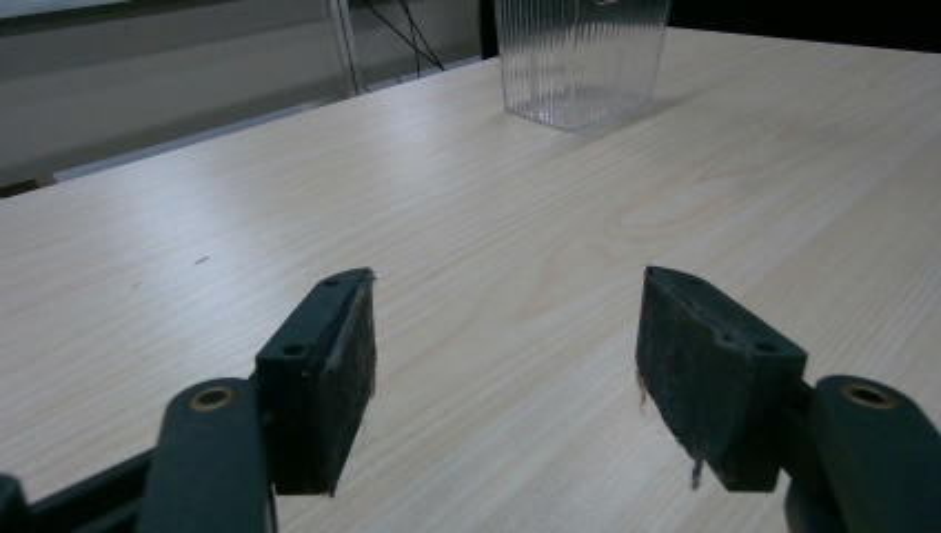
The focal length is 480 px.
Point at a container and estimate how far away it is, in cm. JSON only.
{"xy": [580, 45], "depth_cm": 31.7}
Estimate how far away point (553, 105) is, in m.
0.35
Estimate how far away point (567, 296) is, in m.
0.21
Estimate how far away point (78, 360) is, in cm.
20.1
